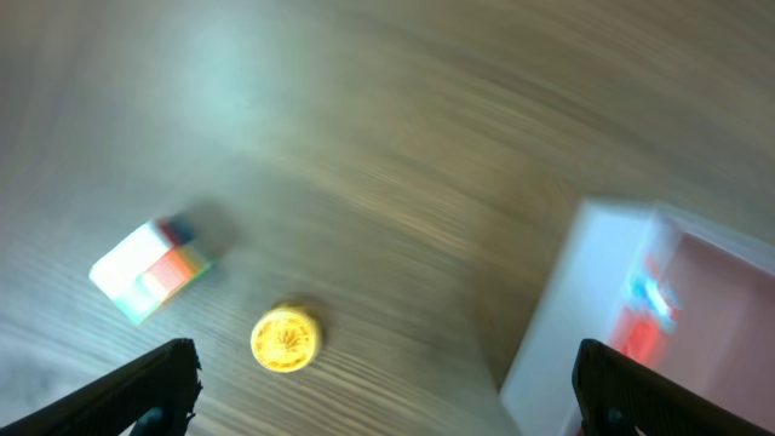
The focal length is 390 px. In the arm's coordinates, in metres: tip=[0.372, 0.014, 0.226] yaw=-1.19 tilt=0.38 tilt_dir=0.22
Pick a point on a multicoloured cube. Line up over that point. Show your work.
Multicoloured cube: pixel (154, 262)
Spot straight below the gripper: (368, 237)
Gap right in the picture ≈ -0.150 m
Gap up in the picture ≈ -0.012 m
Picture right, in the arm's axes = (cos(yaw), sin(yaw)) = (cos(-1.19), sin(-1.19)) = (0.372, -0.928)
Picture up, in the arm's axes = (-sin(yaw), cos(yaw)) = (0.928, 0.372)
Move = gap right · picture right + gap up · picture up = -0.150 · (0.372, -0.928) + (-0.012) · (0.928, 0.372) = (-0.067, 0.135) m
Target = tip + move = (0.372, 0.014) + (-0.067, 0.135) = (0.305, 0.149) m
Length of the move = √((-0.067)² + 0.135²) = 0.151 m
Lined up already (within 0.02 m)? 0.151 ≥ 0.02, so no
